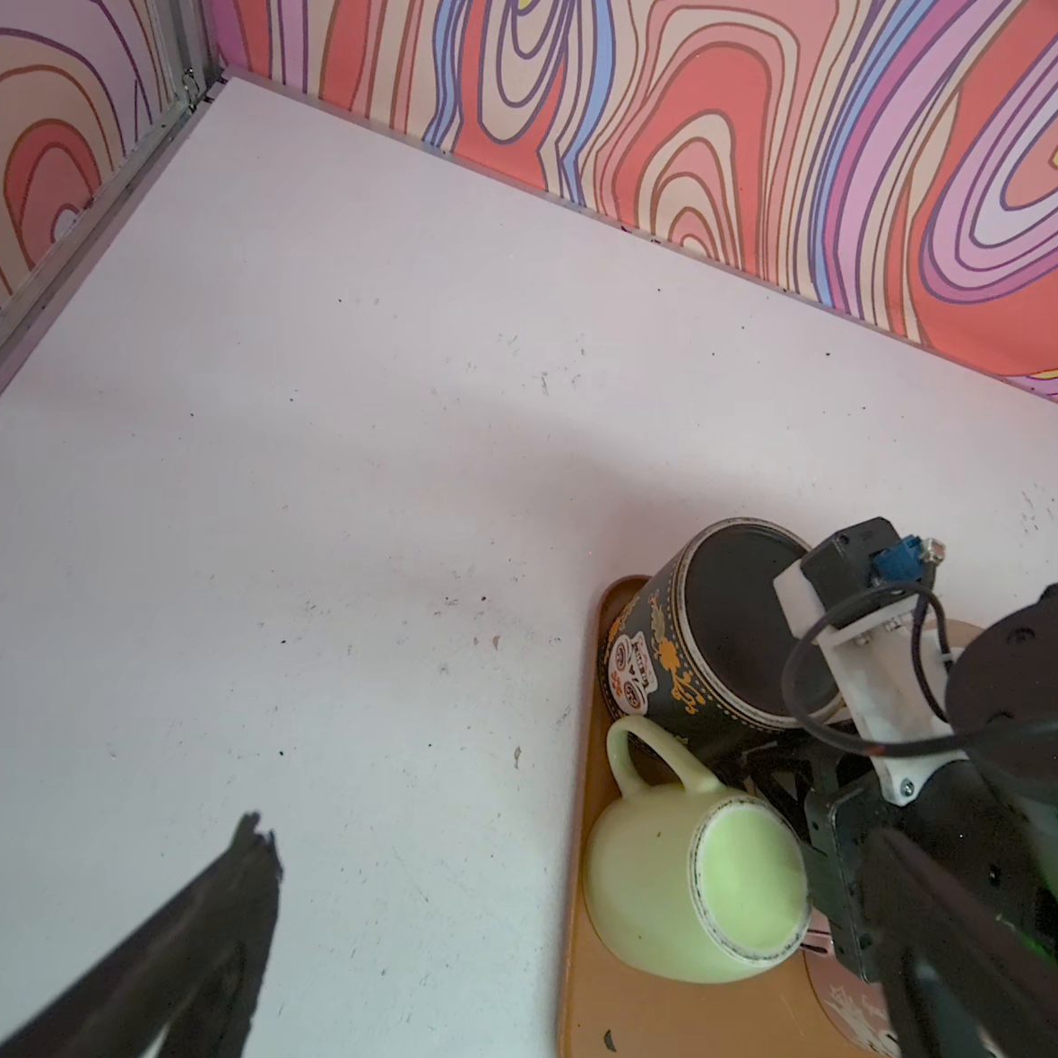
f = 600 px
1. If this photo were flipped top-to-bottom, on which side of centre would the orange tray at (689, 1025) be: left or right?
Right
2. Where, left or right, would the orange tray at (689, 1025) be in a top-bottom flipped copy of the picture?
Right
